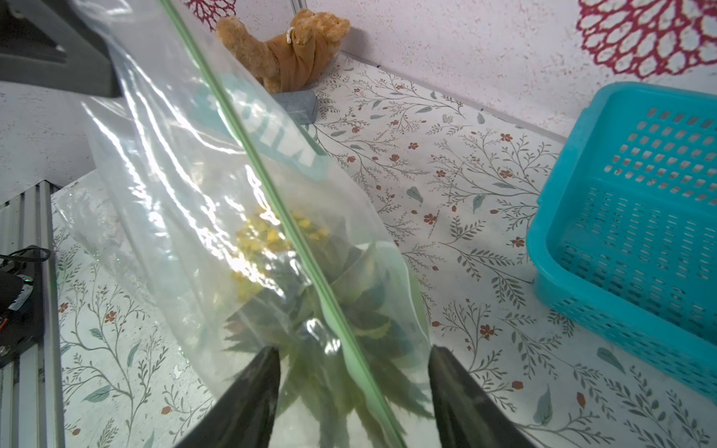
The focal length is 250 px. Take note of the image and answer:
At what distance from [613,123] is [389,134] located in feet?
0.978

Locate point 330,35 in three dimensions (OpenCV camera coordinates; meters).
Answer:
(-0.062, -0.388, 0.546)

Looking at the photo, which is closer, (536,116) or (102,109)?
(102,109)

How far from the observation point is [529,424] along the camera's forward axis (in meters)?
0.230

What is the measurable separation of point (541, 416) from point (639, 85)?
1.109 ft

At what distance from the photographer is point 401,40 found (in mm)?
548

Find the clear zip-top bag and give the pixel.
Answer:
[185, 166]

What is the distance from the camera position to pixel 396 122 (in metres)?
0.480

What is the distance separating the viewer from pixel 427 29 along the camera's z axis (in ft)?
1.610

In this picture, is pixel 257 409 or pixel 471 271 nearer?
pixel 257 409

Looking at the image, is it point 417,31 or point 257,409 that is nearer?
point 257,409

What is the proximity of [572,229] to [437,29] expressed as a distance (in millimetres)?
404

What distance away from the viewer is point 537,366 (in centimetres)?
25.1

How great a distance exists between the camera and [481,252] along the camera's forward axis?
0.320 m

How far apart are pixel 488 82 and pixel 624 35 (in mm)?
180

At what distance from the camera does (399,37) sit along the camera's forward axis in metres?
0.547

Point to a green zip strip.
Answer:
[278, 209]

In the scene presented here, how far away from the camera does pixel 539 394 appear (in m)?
0.239

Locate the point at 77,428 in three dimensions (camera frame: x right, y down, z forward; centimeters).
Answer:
(-31.4, 21.3, 28.0)
